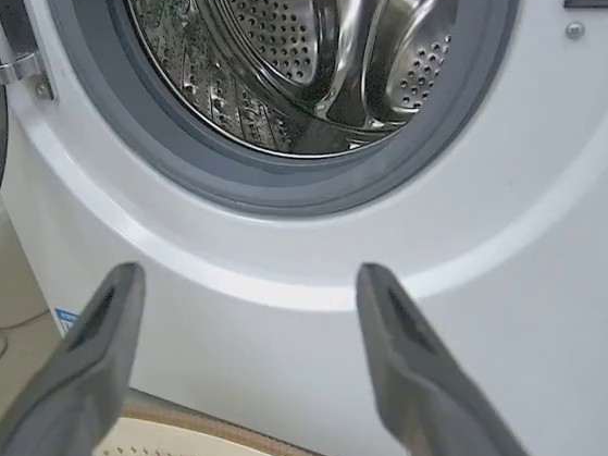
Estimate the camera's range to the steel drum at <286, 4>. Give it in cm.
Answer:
About 72.2 centimetres
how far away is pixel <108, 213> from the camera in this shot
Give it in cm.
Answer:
About 49.4 centimetres
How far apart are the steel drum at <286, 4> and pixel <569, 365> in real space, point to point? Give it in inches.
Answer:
About 21.8 inches
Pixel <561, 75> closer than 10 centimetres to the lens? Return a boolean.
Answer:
False
